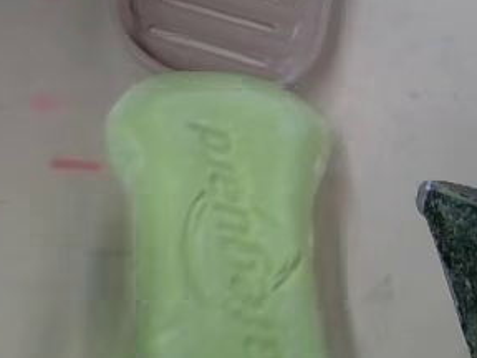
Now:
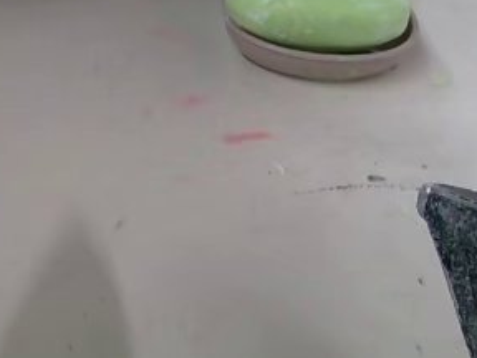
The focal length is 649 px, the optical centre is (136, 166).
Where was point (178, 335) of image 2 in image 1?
out of view
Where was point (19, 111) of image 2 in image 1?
out of view
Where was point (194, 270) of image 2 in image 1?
out of view
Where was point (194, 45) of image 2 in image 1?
[66, 36]
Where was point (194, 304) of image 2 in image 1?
out of view
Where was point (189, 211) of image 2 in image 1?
out of view
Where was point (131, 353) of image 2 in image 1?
out of view
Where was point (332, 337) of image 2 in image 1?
out of view
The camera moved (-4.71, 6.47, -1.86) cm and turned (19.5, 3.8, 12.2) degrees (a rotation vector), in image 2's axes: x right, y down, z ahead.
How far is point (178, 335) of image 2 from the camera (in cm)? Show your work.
Same point in image 1: out of view, so can't triangulate
Estimated depth ≈ 11.1 cm
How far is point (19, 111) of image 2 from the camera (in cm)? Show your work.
Same point in image 1: out of view, so can't triangulate
Estimated depth ≈ 15.9 cm
